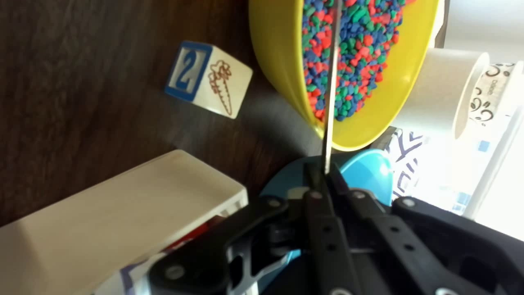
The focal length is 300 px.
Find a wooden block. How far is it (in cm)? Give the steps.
Position in the image: (210, 77)
Edges: (173, 63), (245, 91)
Size in pixels = sqrt((245 - 173)^2 + (91 - 63)^2) = 77 px
Real size: about 4.1 cm
Distance = focal length * real size / size in pixels = 300 * 4.1 / 77 = 16.0 cm
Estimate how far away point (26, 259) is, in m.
0.11
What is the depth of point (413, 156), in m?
0.45
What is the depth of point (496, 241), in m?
0.10
